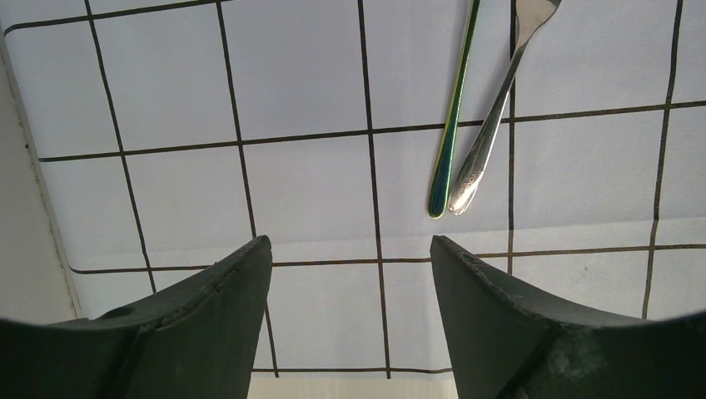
Along the camera's viewing axis, the bare table located at <24, 249> is 27.9 cm out.
Along the optical axis, the spot at <52, 173> is offset behind the spot at <235, 314> by 14.2 cm.
For the spot at <535, 317> versus the spot at <363, 292>, the deeper object is the spot at <363, 292>.
The distance separating the spot at <52, 173> and the spot at <363, 292> is roughly 22.8 cm.
